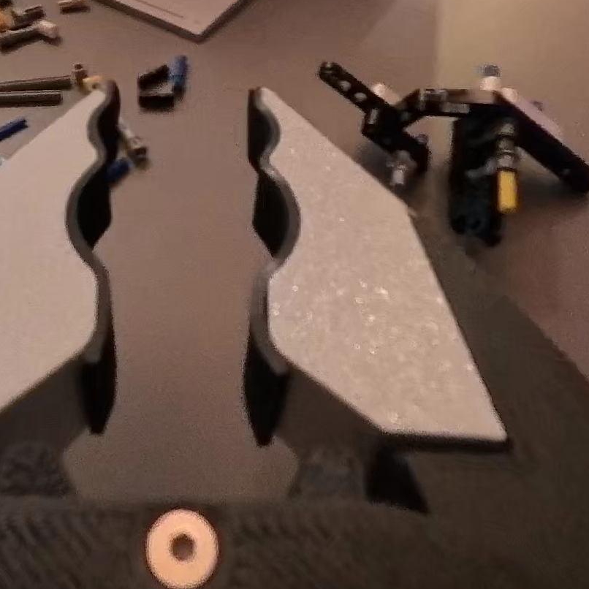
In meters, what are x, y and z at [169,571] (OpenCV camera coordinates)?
(-0.012, 0.023, 0.057)

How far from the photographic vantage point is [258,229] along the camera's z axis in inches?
4.56

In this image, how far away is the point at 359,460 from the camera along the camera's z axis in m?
0.07

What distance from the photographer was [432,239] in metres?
0.10

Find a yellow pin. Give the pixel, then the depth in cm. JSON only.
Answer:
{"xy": [508, 194], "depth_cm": 20.1}

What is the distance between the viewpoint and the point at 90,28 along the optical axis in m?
0.27

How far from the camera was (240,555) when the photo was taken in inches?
2.24

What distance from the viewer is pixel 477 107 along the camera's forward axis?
21.6 cm

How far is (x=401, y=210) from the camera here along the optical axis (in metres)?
0.10

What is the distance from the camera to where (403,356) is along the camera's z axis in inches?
3.08

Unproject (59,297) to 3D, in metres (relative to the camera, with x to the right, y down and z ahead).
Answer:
(-0.031, 0.000, 0.076)
